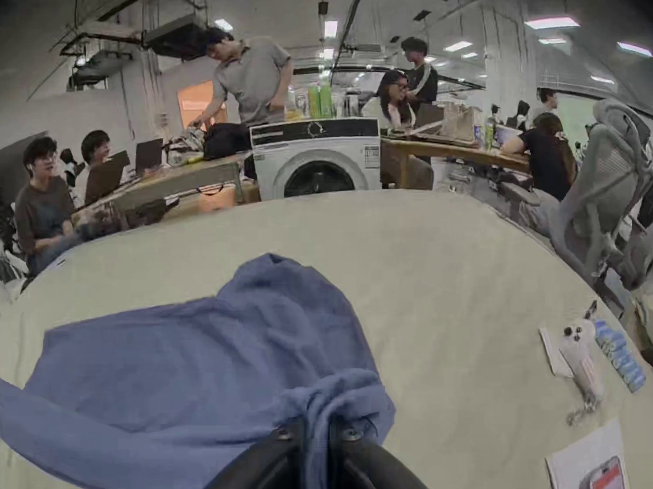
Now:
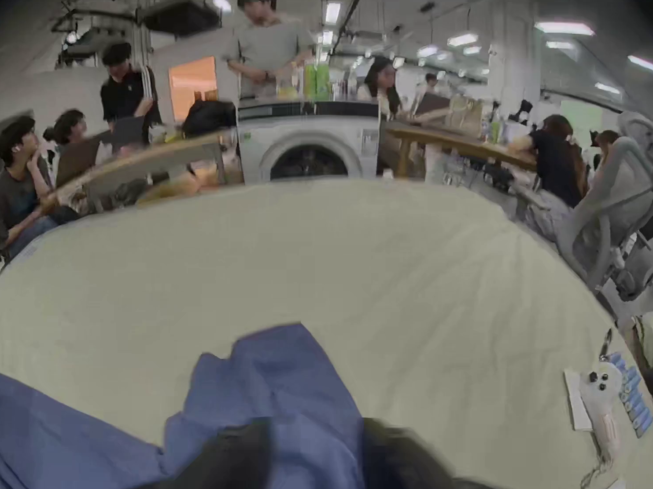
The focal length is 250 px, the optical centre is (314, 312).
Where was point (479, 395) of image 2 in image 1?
[459, 344]
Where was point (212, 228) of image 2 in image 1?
[239, 236]
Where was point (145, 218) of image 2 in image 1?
[176, 231]
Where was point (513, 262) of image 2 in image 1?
[497, 250]
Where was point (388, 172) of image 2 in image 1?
[391, 184]
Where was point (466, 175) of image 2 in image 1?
[470, 182]
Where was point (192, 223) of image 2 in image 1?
[221, 233]
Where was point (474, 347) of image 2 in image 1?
[456, 311]
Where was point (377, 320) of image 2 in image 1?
[376, 294]
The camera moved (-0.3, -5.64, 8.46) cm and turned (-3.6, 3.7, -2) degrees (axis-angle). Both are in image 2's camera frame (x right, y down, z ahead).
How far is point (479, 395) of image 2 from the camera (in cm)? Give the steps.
Same point in image 1: (459, 344)
Lens distortion: too large to triangulate
Depth ≈ 20.9 cm
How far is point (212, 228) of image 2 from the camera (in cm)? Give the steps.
Same point in image 1: (239, 236)
Lens distortion: too large to triangulate
Depth ≈ 47.6 cm
